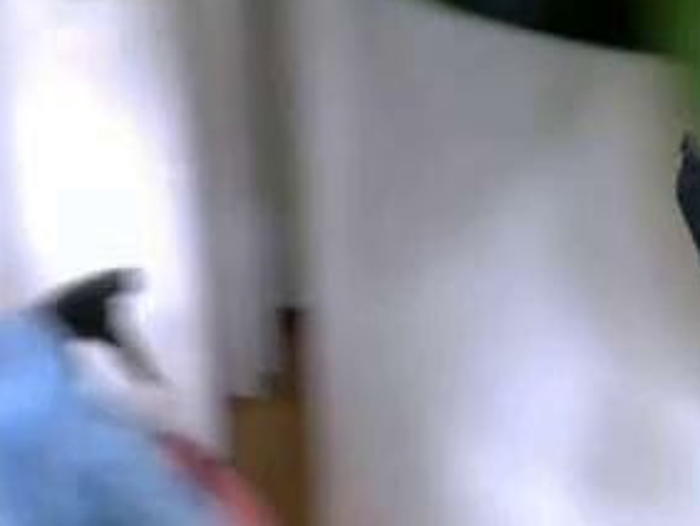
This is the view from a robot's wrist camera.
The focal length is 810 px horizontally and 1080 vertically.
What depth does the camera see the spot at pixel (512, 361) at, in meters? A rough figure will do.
around 0.38 m

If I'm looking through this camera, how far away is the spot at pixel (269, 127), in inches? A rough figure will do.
around 31 in

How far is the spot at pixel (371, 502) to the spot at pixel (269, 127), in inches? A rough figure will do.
around 14 in

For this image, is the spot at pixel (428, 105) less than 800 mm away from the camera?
yes

